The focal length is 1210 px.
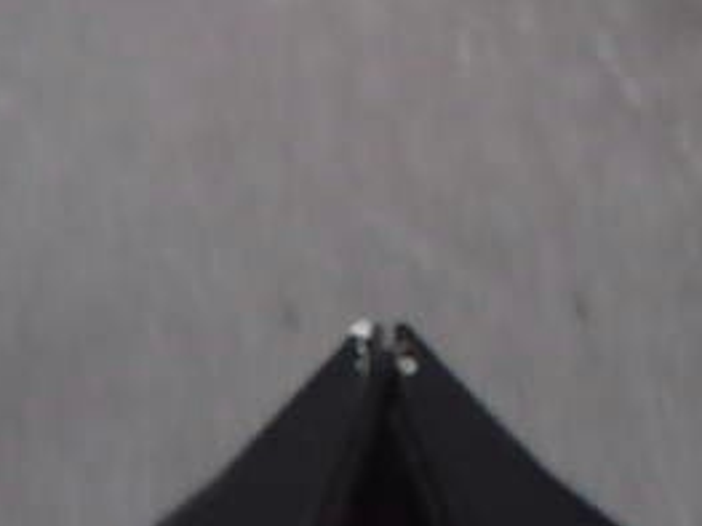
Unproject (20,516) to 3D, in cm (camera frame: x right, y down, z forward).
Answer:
(-7.0, 5.3, 26.7)

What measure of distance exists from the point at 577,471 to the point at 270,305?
0.293ft

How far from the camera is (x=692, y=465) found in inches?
10.52

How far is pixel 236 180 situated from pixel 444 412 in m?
0.252

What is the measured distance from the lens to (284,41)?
41.6 cm

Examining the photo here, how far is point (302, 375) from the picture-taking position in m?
0.293

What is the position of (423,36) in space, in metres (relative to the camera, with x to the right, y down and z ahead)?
(0.025, -0.079, 0.415)

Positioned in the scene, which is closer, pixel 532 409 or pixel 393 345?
pixel 393 345

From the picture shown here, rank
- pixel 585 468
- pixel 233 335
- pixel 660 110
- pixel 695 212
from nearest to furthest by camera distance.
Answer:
pixel 585 468
pixel 233 335
pixel 695 212
pixel 660 110

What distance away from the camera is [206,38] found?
0.421m

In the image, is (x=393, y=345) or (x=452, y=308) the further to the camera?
(x=452, y=308)

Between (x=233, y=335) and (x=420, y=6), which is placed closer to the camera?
(x=233, y=335)

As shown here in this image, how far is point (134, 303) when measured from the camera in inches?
12.45

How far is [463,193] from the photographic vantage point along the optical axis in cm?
34.4

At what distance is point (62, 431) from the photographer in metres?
0.285

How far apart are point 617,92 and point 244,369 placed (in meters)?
0.161

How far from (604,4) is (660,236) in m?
0.134

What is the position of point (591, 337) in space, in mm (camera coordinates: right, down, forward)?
(59, 18, 298)

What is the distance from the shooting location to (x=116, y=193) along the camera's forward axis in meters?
0.353

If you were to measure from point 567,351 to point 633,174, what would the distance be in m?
0.075

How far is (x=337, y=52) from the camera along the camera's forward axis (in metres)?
0.410

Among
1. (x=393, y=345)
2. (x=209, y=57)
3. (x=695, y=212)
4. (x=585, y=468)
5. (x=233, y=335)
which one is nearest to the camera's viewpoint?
(x=393, y=345)

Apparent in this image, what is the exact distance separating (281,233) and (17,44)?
0.152 metres
